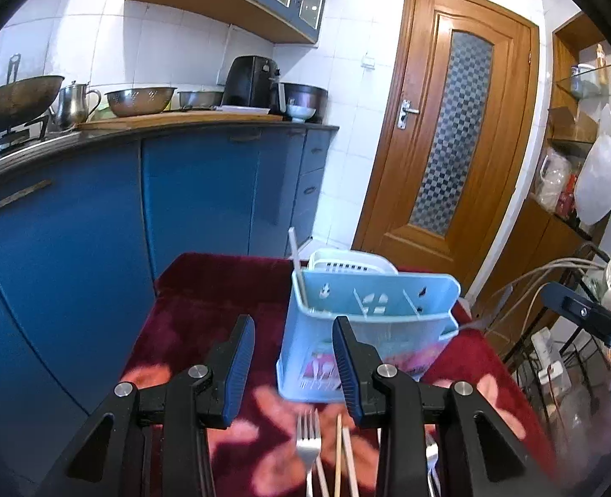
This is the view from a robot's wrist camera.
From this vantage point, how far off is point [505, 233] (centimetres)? 121.6 centimetres.
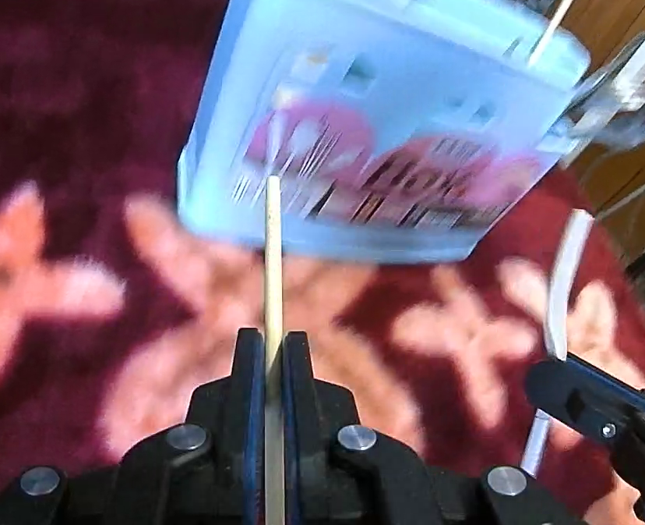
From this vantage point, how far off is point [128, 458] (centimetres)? 7.3 centimetres.
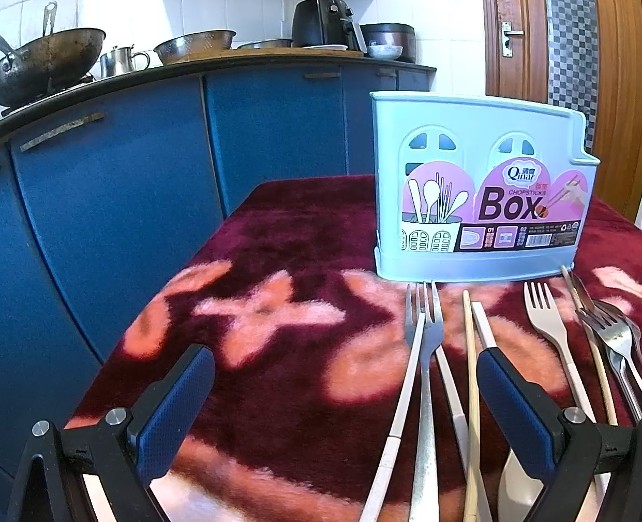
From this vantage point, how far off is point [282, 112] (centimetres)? 70.2 centimetres.
